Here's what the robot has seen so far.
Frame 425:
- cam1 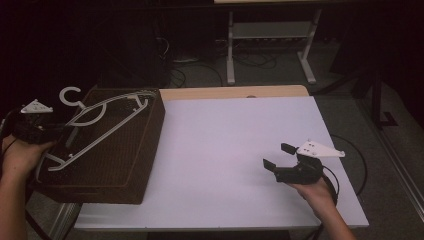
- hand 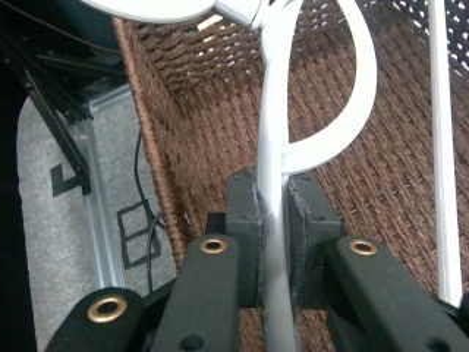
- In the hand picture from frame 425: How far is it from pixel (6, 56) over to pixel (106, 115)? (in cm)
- about 36.4 centimeters
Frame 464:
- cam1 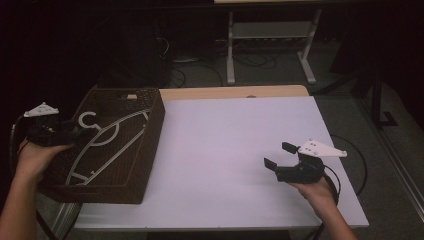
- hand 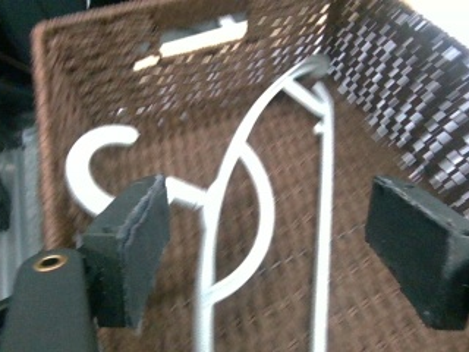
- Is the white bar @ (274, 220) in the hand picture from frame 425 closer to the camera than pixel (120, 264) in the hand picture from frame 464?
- no
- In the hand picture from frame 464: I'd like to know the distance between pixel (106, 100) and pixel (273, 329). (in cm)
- about 23.8 centimeters
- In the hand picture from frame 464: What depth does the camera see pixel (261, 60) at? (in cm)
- about 32.3 centimeters
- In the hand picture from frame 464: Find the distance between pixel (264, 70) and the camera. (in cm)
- about 33.5 centimeters
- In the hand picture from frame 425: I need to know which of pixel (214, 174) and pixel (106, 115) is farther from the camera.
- pixel (106, 115)
